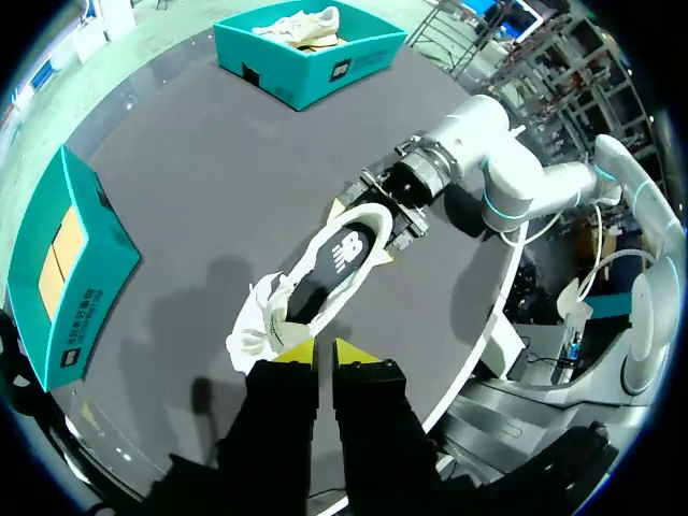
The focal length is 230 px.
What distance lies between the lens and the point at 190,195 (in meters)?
0.317

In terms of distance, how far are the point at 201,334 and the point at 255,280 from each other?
12.6cm

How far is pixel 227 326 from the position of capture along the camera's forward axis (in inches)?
12.05

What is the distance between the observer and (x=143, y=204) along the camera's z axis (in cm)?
29.1

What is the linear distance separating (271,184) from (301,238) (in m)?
0.105

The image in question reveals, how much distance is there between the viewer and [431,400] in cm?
36.9

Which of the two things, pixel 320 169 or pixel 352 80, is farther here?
pixel 352 80

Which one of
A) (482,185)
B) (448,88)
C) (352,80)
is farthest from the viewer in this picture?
(448,88)

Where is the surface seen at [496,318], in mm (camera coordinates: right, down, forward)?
(397, 152, 449)

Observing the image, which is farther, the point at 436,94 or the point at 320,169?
the point at 436,94

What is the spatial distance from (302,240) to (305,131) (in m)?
0.213

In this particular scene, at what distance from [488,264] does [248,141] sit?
0.571 m

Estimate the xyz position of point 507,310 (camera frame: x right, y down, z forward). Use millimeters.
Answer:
(1233, 379, 1260)

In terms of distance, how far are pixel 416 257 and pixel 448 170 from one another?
0.168 meters

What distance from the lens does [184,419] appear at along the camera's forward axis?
0.835ft

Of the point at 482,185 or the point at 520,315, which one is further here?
the point at 520,315

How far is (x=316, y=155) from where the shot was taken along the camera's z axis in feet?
1.244

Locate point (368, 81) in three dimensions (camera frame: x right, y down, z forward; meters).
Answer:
(0.081, -0.445, 0.445)

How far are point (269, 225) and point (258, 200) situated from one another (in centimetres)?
4.6

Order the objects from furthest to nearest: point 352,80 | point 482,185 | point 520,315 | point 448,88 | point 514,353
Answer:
point 520,315
point 514,353
point 448,88
point 482,185
point 352,80

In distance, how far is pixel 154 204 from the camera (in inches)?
11.71

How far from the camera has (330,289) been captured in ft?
1.041

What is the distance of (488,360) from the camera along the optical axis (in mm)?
681
